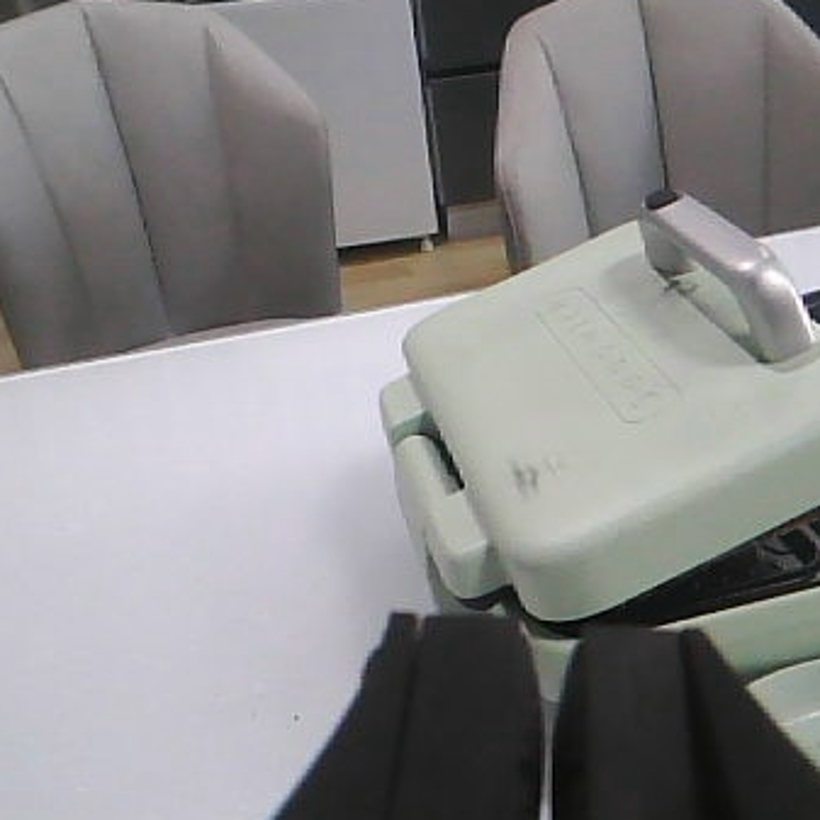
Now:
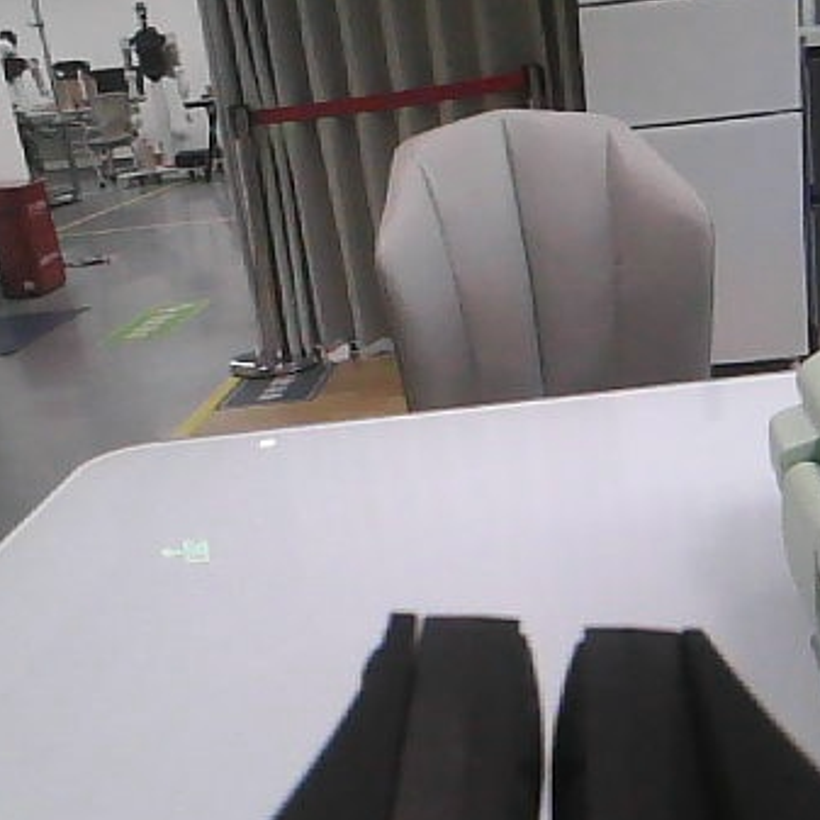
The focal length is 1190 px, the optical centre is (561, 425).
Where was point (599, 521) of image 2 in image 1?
[227, 486]
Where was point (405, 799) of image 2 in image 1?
on the gripper
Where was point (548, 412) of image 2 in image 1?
[166, 363]
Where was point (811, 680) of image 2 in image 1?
hidden
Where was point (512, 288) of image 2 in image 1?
[115, 197]
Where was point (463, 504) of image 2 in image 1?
[83, 479]
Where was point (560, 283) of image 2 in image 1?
[169, 189]
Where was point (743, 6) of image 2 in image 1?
out of view
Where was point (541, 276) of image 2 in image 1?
[147, 182]
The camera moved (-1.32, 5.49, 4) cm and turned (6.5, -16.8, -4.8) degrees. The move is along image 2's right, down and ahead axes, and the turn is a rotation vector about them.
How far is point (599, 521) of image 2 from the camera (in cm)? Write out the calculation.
Same point in image 1: (227, 486)
Lens distortion: small
Without the rotation = (227, 486) rotated by (-6.5, 16.8, 4.8) degrees = (573, 605)
Shift in y = 605 − 521 = 84 px
Pixels from centre = 605 − 425 = 180 px
Depth = (focal length × move down − pixels from centre × move ahead) / shift = (1190 × 5.49 − 180 × 4) / 84 = (6533.1 − 720) / 84 = 5813.1 / 84 = 69.2 cm
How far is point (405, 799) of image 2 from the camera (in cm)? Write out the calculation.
Same point in image 1: it moves with the camera, so can't triangulate
Estimated depth ≈ 8.6 cm
